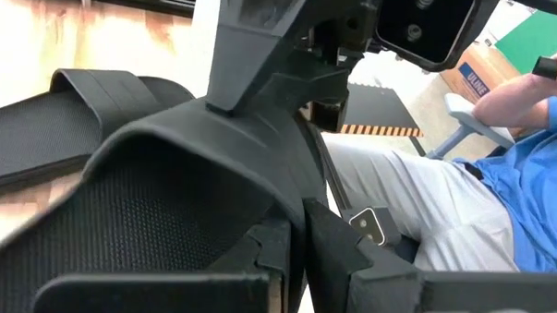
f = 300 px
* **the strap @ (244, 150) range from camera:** 9.4 centimeters
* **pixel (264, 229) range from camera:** 7.7 centimeters
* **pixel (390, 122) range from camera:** 218.9 centimeters
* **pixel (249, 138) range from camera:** 10.0 centimeters
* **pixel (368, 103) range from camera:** 222.6 centimeters
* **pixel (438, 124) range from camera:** 252.1 centimeters
